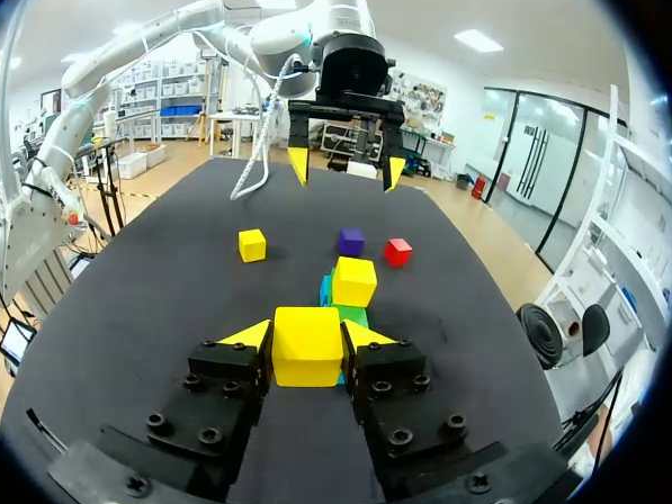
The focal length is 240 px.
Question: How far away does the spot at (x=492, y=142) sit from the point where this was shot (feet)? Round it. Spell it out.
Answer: Twelve feet

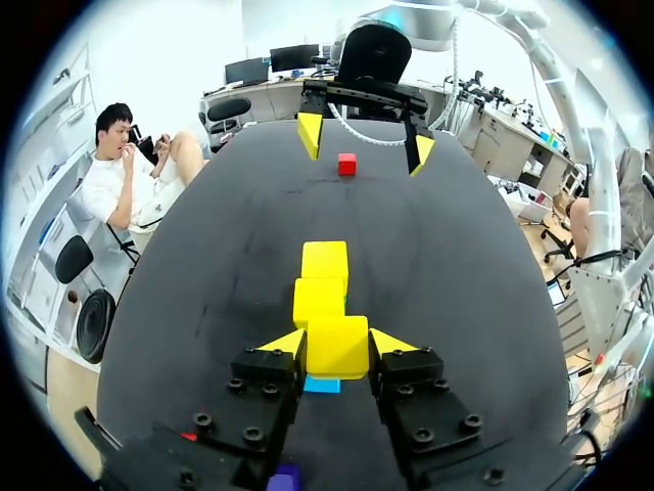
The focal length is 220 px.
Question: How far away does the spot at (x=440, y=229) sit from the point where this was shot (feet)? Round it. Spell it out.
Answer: One foot

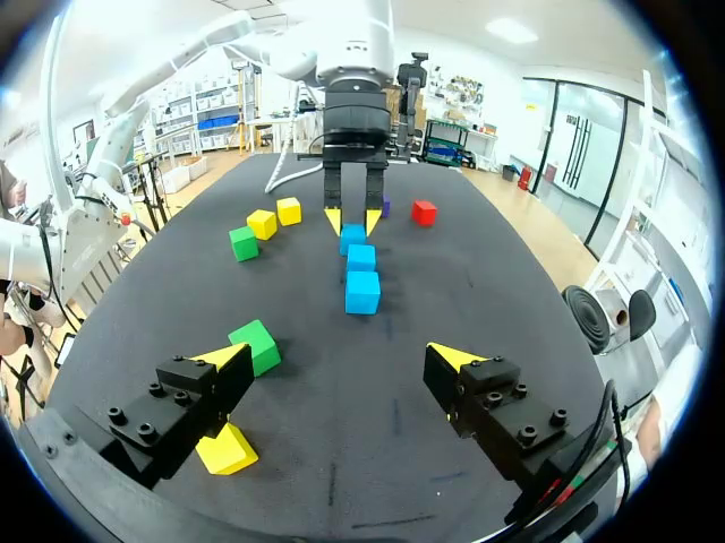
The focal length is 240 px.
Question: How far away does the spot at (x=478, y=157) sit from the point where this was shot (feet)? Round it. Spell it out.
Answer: Twelve feet

